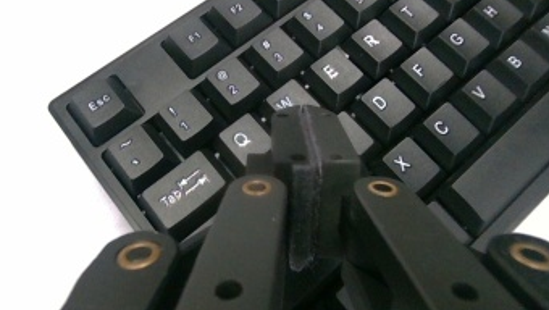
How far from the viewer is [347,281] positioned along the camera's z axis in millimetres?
82

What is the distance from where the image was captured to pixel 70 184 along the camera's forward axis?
12.3 cm

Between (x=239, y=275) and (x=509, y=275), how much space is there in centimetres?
4.6

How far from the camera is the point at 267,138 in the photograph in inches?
4.25

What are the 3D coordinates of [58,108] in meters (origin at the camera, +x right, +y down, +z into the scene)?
(-0.071, -0.015, 0.115)

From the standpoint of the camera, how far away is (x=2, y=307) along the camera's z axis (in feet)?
0.356

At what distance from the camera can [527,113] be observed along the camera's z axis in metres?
0.114

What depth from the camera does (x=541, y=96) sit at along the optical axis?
12.0cm

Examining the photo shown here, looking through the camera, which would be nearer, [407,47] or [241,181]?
[241,181]

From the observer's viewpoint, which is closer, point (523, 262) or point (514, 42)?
point (523, 262)

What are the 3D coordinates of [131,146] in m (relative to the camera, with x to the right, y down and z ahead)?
(-0.044, -0.003, 0.108)

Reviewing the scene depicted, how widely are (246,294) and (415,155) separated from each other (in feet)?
0.250

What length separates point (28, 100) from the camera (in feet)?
0.442

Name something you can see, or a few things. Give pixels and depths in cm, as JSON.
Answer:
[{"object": "black keyboard", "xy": [491, 170], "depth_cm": 10.7}]

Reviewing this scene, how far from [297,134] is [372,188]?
0.081 feet

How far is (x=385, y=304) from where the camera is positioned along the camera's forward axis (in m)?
0.068

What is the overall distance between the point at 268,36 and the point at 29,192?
0.100 meters
